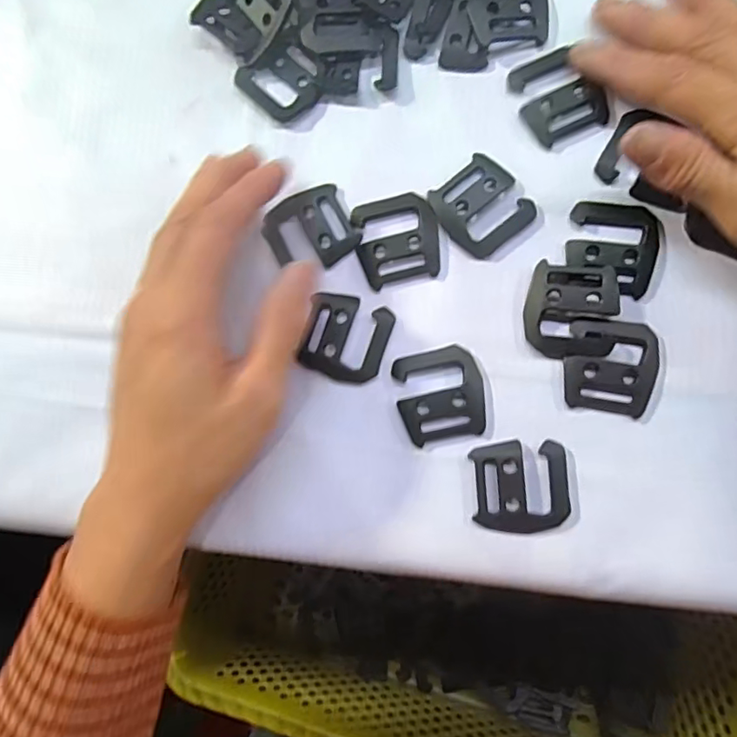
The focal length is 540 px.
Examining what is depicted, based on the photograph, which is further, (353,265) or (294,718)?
(294,718)

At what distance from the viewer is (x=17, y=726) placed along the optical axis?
0.656 ft

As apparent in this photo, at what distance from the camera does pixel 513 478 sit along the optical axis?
0.225 metres

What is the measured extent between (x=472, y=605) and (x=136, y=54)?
0.399 meters

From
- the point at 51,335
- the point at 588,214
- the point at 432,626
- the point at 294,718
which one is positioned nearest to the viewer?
the point at 588,214

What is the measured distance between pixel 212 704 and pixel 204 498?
0.691ft

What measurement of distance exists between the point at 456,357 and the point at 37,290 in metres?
0.203

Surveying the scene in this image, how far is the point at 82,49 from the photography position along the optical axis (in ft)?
0.905

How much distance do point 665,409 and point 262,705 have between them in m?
0.290

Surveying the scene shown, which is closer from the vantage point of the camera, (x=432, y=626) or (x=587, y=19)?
(x=587, y=19)

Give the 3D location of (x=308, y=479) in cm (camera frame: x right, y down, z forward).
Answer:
(-2.6, 4.9, 23.8)

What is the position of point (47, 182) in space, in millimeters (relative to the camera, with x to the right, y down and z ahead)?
(-158, -91, 268)

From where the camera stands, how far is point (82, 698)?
200 mm

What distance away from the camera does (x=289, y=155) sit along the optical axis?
251mm

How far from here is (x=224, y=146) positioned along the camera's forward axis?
255mm

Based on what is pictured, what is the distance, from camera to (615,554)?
0.724 feet

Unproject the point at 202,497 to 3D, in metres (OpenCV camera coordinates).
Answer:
(-0.062, 0.048, 0.203)

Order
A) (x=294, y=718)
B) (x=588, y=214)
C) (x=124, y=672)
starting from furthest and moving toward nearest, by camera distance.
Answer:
(x=294, y=718) → (x=588, y=214) → (x=124, y=672)

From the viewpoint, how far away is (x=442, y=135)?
24.5 centimetres

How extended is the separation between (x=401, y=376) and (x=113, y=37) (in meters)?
0.228

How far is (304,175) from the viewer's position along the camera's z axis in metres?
0.248

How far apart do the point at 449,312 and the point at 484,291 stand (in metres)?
0.018

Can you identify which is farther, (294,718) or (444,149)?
(294,718)
